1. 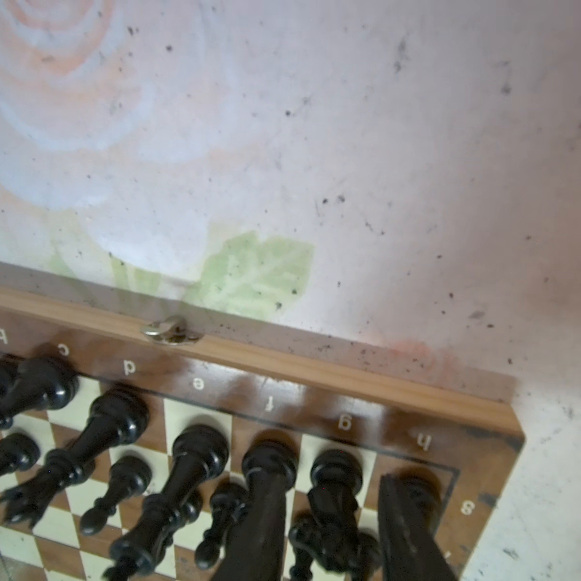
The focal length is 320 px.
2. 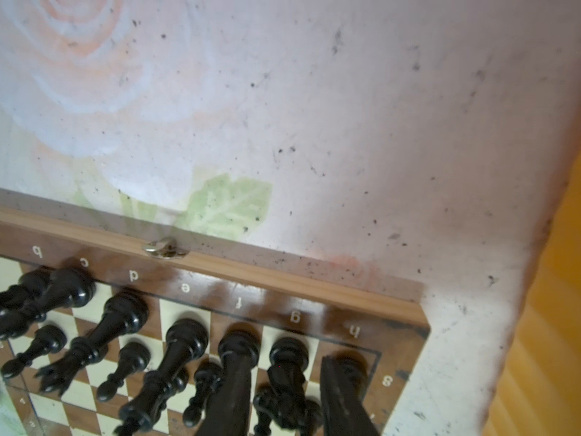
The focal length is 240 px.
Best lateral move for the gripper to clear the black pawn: right.
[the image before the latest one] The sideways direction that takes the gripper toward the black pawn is left.
